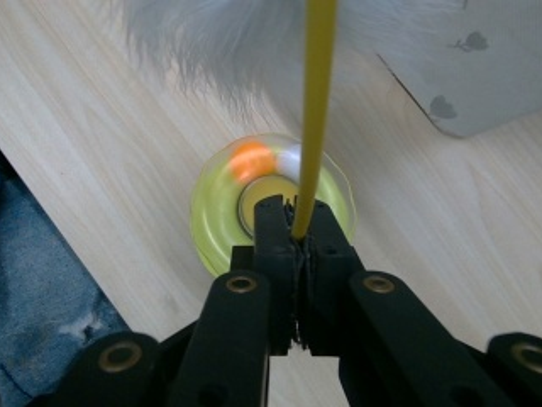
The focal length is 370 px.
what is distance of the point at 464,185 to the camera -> 26.6 centimeters
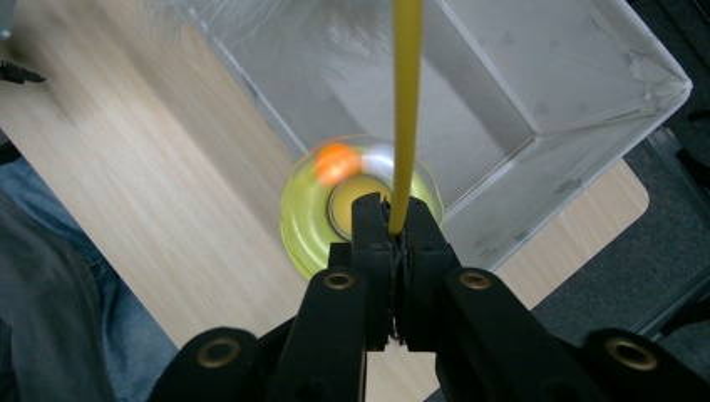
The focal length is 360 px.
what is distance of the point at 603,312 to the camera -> 111.6 centimeters
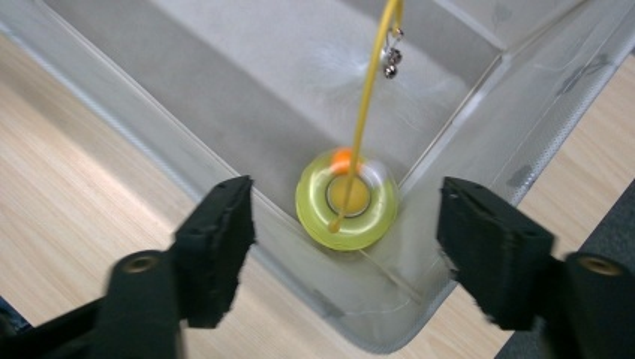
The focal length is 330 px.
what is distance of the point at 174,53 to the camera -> 34.3 centimeters
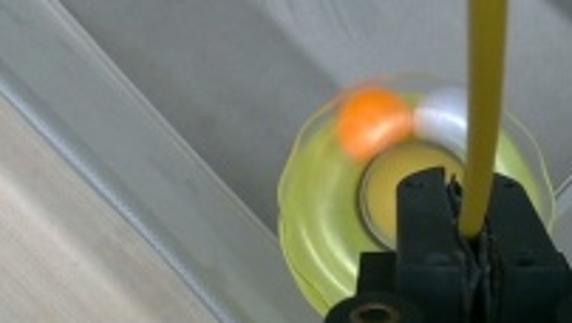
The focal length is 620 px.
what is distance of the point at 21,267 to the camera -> 38.6 centimeters
